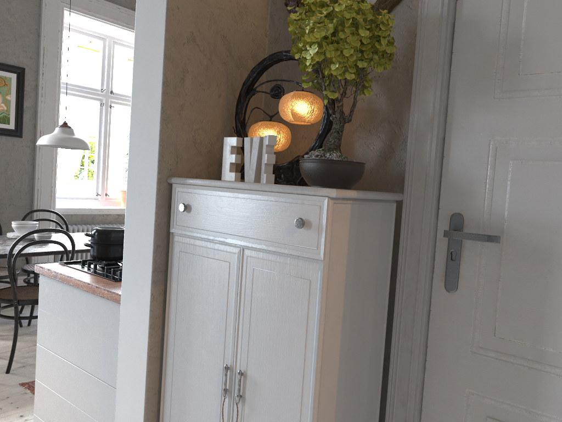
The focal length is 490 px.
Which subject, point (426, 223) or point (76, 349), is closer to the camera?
point (426, 223)

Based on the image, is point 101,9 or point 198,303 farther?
point 101,9

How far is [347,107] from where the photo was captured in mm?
1651

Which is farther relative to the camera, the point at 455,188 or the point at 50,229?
the point at 50,229

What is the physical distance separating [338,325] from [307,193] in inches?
13.8

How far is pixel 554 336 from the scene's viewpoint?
1.24 m

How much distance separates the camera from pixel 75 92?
5.06 meters

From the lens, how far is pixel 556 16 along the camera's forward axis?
1.24 metres

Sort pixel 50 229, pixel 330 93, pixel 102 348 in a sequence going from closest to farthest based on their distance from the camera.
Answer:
pixel 330 93 < pixel 102 348 < pixel 50 229

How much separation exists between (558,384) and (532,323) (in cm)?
16

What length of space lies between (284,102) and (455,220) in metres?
0.63

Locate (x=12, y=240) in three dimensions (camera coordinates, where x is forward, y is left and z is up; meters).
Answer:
(3.64, 2.17, -0.22)

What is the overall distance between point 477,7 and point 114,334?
163 centimetres

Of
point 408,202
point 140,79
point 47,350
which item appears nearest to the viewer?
point 408,202

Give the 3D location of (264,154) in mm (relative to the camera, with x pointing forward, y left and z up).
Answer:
(1423, 110, 165)

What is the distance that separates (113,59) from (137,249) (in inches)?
175

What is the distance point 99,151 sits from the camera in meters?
5.34

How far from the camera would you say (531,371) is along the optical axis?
50.0 inches

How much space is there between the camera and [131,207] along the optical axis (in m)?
1.64

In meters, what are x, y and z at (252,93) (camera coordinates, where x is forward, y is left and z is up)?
(1.69, 0.17, 0.41)

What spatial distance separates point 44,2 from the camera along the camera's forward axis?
4.37 meters

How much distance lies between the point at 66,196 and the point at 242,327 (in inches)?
173

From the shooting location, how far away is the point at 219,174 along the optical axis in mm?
1750
